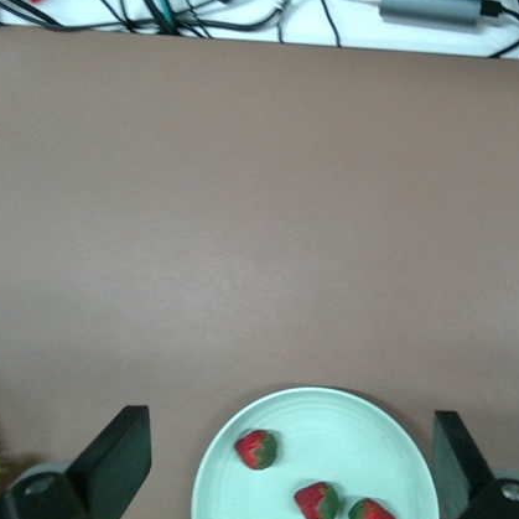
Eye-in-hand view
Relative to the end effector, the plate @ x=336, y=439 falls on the right.
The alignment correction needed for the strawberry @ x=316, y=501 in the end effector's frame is 0.5 cm right and 15.1 cm down.
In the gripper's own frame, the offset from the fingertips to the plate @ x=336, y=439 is 2.2 cm right, 11.6 cm down and 23.6 cm forward.
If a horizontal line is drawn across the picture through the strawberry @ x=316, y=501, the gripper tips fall above it.
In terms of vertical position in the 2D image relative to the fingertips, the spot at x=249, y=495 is further down.
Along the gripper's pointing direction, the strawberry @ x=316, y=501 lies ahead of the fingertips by 20.3 cm.
